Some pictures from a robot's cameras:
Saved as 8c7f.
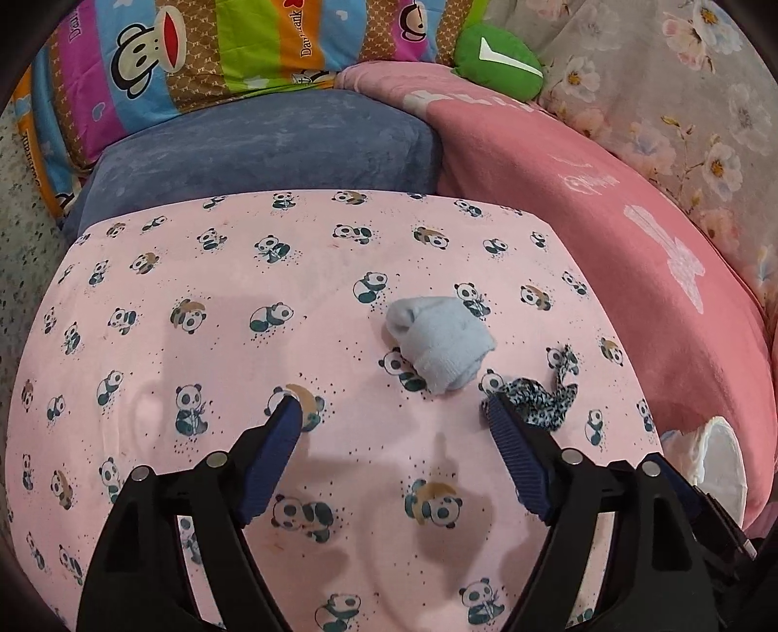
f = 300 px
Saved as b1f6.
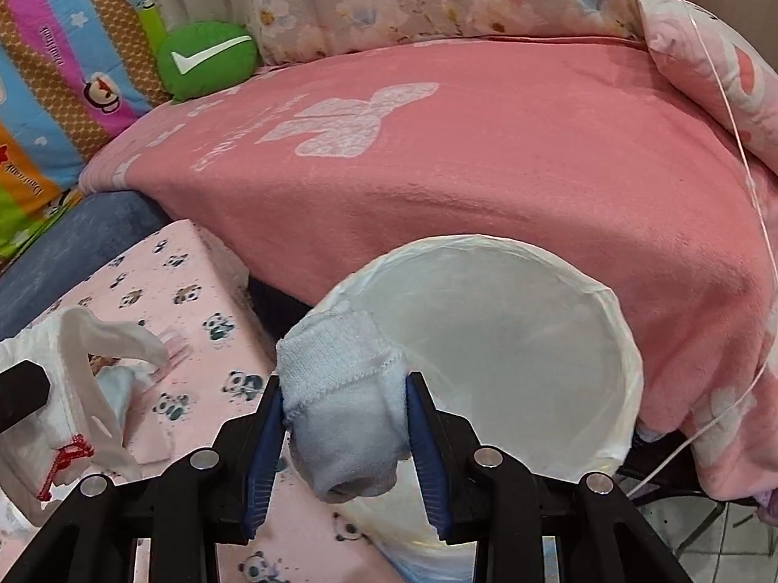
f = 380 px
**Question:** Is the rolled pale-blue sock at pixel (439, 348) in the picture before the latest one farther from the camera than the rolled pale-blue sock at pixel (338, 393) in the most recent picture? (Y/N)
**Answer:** Y.

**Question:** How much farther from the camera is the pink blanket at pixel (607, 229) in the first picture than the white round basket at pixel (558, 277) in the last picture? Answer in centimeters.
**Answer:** 7.4

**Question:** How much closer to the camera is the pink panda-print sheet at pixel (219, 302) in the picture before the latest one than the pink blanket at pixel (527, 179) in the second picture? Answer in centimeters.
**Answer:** 11.2

